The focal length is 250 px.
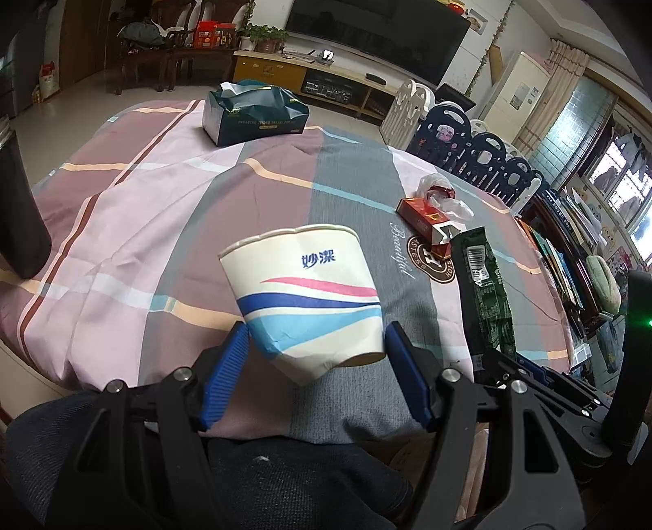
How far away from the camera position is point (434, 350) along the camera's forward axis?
0.219m

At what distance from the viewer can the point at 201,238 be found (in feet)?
0.719

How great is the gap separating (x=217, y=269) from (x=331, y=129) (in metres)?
0.395

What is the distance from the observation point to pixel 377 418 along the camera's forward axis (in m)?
0.163

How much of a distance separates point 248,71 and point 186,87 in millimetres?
653

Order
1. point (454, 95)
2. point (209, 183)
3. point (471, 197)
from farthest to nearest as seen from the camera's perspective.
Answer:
point (454, 95), point (471, 197), point (209, 183)

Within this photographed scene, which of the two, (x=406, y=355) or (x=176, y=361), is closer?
(x=406, y=355)

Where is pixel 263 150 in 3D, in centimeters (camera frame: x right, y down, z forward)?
(-7.5, -16.0, 32.9)

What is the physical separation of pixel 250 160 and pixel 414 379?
0.306 m

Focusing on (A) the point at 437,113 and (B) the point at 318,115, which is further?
(B) the point at 318,115

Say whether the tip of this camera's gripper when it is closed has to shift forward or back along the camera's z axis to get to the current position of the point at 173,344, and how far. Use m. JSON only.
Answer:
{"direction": "forward", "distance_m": 0.021}

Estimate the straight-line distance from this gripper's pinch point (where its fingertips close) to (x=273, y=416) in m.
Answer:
0.075

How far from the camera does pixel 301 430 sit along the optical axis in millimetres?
143

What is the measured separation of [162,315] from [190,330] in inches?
0.99

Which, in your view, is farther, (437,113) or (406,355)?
(437,113)

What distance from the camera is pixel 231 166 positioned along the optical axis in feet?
0.955

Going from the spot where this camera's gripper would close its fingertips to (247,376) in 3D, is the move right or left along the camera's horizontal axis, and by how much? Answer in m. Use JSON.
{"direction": "left", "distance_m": 0.048}

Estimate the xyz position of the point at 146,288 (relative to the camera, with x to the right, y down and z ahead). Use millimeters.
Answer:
(-139, 21, 171)

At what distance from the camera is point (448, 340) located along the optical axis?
0.231 metres

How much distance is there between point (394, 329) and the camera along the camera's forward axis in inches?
4.01

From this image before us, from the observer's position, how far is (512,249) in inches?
16.67

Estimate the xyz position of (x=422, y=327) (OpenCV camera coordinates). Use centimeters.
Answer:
(10.8, 6.7, 23.2)

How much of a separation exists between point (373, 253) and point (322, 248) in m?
0.151

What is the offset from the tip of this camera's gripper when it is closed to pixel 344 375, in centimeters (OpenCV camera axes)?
(2.2, 5.3, 5.0)

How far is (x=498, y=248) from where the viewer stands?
1.310 ft

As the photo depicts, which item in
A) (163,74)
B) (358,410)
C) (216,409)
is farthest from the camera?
(163,74)

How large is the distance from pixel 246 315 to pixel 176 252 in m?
0.130
